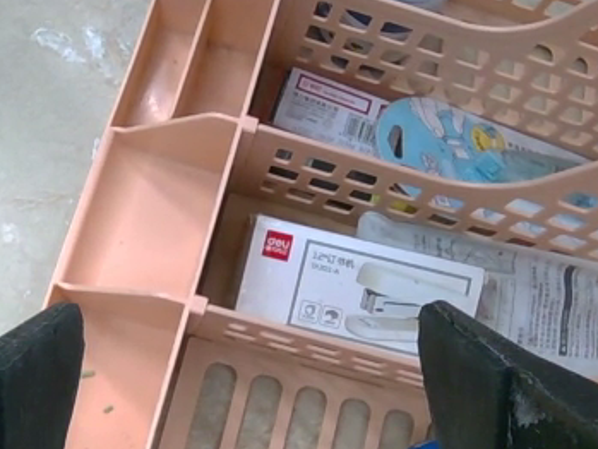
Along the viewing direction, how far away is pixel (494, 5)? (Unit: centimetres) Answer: 41.9
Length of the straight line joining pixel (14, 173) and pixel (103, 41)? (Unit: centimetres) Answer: 9.2
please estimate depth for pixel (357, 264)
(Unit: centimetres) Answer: 31.4
